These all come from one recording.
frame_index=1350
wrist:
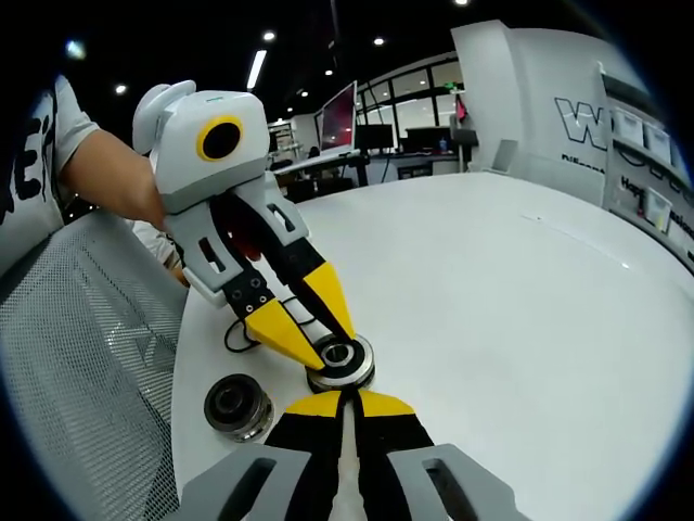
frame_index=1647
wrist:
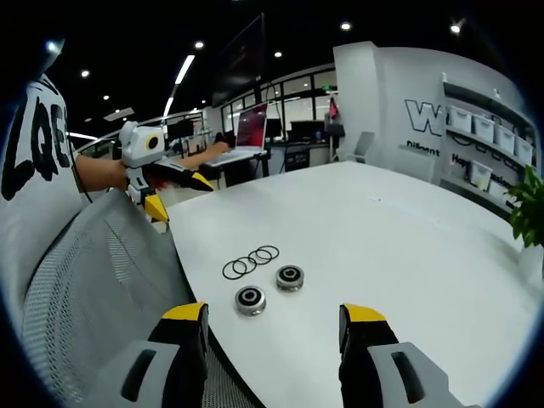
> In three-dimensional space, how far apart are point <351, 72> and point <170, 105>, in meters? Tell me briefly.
Straight line: 4.327 m.
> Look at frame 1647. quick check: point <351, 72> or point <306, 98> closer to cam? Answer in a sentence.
That would be point <351, 72>.
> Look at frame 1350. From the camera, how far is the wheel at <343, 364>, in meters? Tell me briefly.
Estimated at 0.120 m.
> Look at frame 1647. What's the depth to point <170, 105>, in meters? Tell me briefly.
Estimated at 3.529 m.
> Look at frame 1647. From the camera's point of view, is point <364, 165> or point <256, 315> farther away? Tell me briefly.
Farther: point <364, 165>
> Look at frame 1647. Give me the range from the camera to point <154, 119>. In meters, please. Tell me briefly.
Close to 3.528 m.
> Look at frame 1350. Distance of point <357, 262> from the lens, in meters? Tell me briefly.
Approximately 0.257 m.
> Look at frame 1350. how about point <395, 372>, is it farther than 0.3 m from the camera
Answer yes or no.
no
